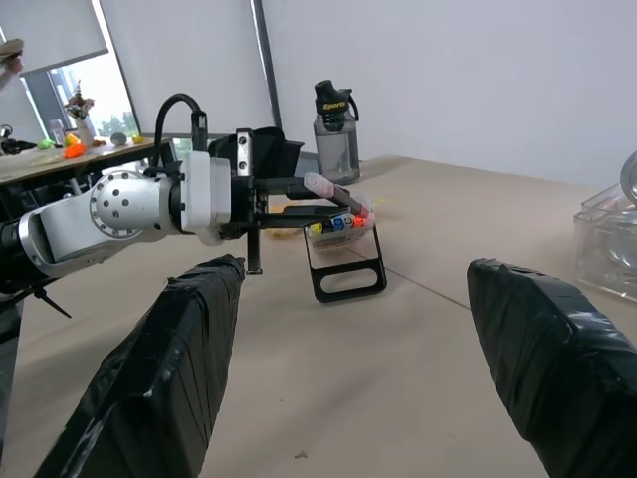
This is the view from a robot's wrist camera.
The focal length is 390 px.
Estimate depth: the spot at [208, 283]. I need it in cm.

Somewhere near 8.1 cm.

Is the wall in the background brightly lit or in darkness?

Fairly brightly lit

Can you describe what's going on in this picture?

A white and black robot arm reaches over a beige table, gripping a small container of colourful items, with a sports bottle behind it and the camera's own black gripper fingers in the foreground.

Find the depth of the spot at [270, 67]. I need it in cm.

Approximately 131.5 cm.

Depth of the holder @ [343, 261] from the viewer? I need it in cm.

Around 41.1 cm.

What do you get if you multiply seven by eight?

Fifty-six

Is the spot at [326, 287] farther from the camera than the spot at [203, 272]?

yes

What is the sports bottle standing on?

The beige tabletop

